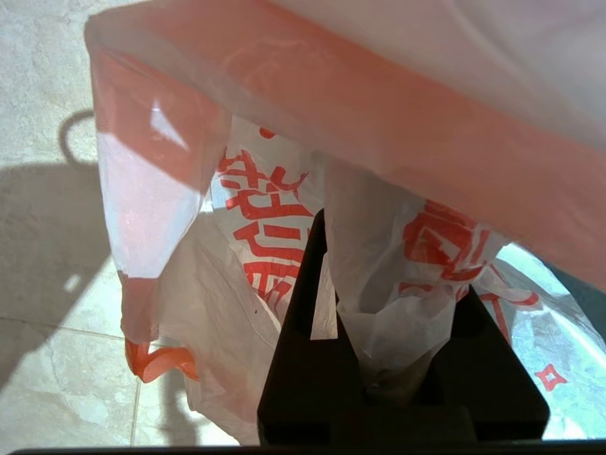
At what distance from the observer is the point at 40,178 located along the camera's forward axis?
35.5 cm

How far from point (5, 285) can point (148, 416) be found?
18.2cm

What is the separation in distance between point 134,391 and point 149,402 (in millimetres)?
19

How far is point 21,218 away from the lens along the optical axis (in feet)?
1.199

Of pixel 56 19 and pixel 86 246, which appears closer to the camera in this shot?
pixel 56 19

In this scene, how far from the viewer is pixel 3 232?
14.53 inches

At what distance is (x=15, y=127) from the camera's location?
34.2 cm

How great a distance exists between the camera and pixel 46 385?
417mm

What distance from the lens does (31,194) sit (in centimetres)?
35.9

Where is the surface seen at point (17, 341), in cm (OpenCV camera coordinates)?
(-26.7, 10.7, 40.2)

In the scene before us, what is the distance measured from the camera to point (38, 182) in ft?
1.168

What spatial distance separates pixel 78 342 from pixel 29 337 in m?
0.044

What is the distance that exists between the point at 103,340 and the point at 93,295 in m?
0.049

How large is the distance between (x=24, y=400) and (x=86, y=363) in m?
0.080

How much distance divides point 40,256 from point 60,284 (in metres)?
0.030

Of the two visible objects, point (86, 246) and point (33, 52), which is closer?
point (33, 52)

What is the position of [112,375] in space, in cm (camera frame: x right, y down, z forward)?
(-18.6, 14.5, 41.3)

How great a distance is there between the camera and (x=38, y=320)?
0.395m

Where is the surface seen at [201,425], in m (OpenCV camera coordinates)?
(-0.104, 0.206, 0.430)

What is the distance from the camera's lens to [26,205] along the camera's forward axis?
1.188ft
